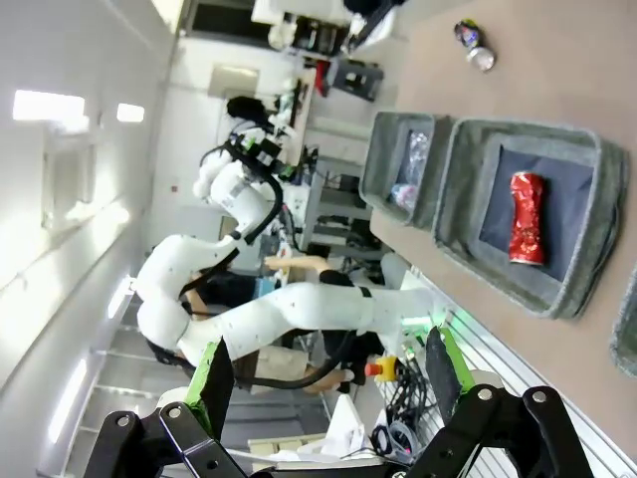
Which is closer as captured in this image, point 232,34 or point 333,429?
point 333,429

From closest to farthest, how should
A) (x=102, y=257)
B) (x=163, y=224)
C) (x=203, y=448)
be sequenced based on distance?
1. (x=203, y=448)
2. (x=102, y=257)
3. (x=163, y=224)

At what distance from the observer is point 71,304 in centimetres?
252.8

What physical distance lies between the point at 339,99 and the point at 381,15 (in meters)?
2.779

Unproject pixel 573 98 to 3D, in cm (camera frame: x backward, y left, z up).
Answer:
(-38.5, -35.7, 20.7)

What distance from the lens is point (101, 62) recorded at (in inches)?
93.23

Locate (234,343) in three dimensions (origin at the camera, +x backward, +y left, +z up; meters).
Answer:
(-0.794, 0.186, -0.216)

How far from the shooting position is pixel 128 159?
142.97 inches

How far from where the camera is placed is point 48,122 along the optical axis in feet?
5.947

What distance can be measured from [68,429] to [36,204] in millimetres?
1800

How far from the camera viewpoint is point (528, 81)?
0.472 metres

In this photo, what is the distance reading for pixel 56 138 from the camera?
197.5 centimetres

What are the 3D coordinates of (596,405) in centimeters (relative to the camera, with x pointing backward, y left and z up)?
(-30.9, -33.3, -18.8)

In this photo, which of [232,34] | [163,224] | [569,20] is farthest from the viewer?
[163,224]

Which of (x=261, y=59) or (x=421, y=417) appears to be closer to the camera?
(x=421, y=417)

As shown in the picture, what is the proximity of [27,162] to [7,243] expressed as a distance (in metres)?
0.502

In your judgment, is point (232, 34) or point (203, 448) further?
point (232, 34)

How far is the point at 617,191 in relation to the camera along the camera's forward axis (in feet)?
0.997

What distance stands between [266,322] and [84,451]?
270.2cm

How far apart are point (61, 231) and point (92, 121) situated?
96.6cm

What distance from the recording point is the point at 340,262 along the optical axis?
2.622m

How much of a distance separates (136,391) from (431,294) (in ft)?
10.742

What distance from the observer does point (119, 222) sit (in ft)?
11.992
